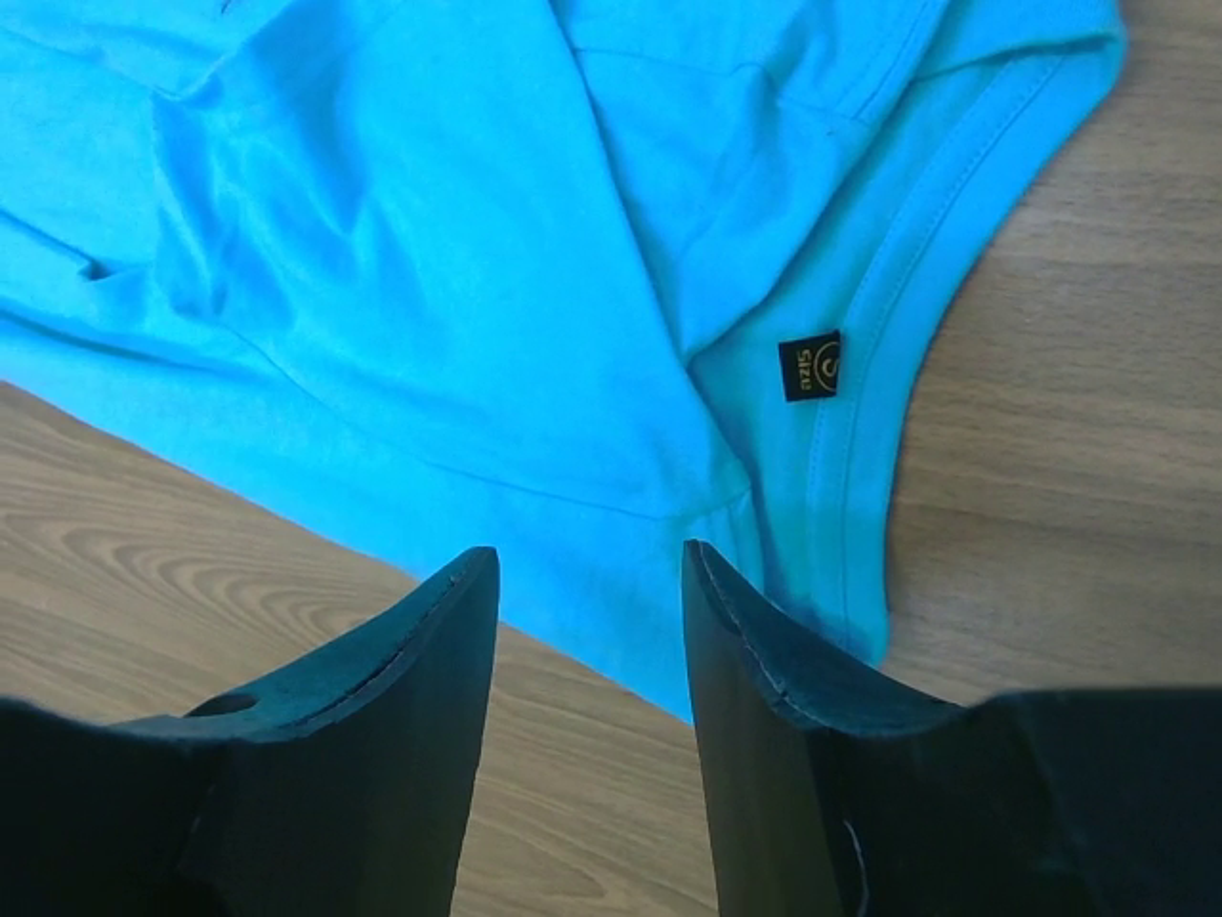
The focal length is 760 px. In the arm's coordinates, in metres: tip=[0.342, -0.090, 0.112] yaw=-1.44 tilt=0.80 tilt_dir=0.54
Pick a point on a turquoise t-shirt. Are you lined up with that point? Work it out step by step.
Turquoise t-shirt: pixel (575, 285)
Where the gripper would land if lowered vertically: (704, 488)
Error right in the image ≈ -0.038 m
Error up in the image ≈ 0.061 m
Image right, in the arm's axes = (cos(yaw), sin(yaw)) = (cos(-1.44), sin(-1.44)) = (0.130, -0.991)
Image up, in the arm's axes = (-sin(yaw), cos(yaw)) = (0.991, 0.130)
Move = error right × image right + error up × image up = -0.038 × (0.130, -0.991) + 0.061 × (0.991, 0.130) = (0.056, 0.046) m
New position = tip + move = (0.342, -0.090) + (0.056, 0.046) = (0.398, -0.044) m
Distance to move = √(0.056² + 0.046²) = 0.072 m
Lined up (within 0.02 m)? 0.072 ≥ 0.02, so no
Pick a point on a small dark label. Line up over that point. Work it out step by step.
Small dark label: pixel (812, 358)
Where the gripper would land if lowered vertically: (704, 488)
Error right in the image ≈ 0.031 m
Error up in the image ≈ 0.038 m
Image right, in the arm's axes = (cos(yaw), sin(yaw)) = (cos(-1.44), sin(-1.44)) = (0.130, -0.991)
Image up, in the arm's axes = (-sin(yaw), cos(yaw)) = (0.991, 0.130)
Move = error right × image right + error up × image up = 0.031 × (0.130, -0.991) + 0.038 × (0.991, 0.130) = (0.042, -0.026) m
New position = tip + move = (0.342, -0.090) + (0.042, -0.026) = (0.384, -0.116) m
Distance to move = √(0.042² + (-0.026)²) = 0.049 m
Lined up before moving (within 0.02 m)? 0.049 ≥ 0.02, so no
